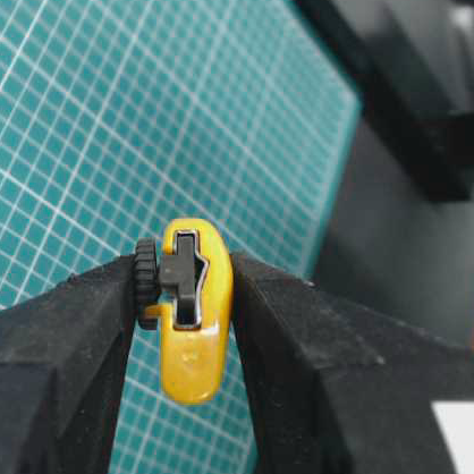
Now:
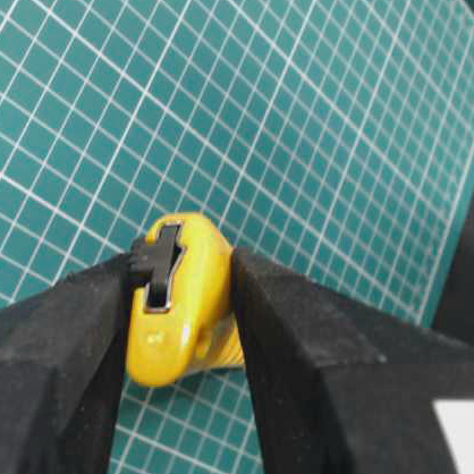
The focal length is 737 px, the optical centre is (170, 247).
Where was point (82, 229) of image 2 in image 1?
[59, 215]
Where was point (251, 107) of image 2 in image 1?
[170, 131]
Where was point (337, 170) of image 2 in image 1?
[232, 177]
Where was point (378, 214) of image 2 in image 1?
[263, 212]
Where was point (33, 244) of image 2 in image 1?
[27, 224]
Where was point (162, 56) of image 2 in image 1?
[109, 96]
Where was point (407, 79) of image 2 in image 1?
[281, 112]
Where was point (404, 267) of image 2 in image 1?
[284, 250]
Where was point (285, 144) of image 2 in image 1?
[194, 158]
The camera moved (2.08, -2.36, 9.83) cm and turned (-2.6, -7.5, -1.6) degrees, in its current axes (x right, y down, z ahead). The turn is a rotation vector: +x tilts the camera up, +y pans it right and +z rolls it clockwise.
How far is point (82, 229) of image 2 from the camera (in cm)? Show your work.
Match in image 1: (59, 215)
Lens distortion: small
Without the rotation = (59, 215) rotated by (2.6, 7.5, 1.6) degrees = (158, 180)
Parallax in x = 158 - 82 = 76 px
Pixels from centre = 158 - 170 = -12 px
Depth = (focal length * move right - pixels from centre * move ahead) / parallax = (737 * 2.08 - (-12) * 9.83) / 76 = (1532.96 - (-117.96)) / 76 = 1650.92 / 76 = 21.7 cm
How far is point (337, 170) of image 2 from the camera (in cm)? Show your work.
Match in image 1: (232, 177)
Lens distortion: small
Without the rotation = (232, 177) rotated by (2.6, 7.5, 1.6) degrees = (334, 144)
Parallax in y = 144 - 170 = -26 px
Pixels from centre = 144 - 247 = -103 px
Depth = (focal length * move down - pixels from centre * move ahead) / parallax = (737 * (-2.36) - (-103) * 9.83) / (-26) = (-1739.32 - (-1012.49)) / (-26) = -726.83 / (-26) = 28.0 cm
